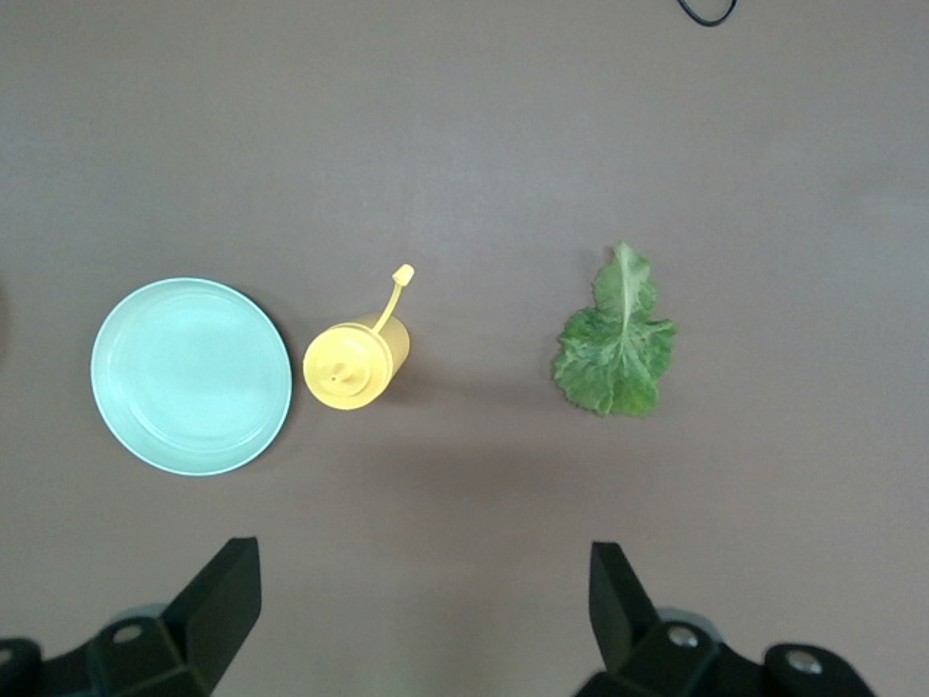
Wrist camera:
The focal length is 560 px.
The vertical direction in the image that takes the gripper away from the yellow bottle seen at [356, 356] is down.
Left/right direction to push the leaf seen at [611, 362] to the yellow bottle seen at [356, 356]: left.
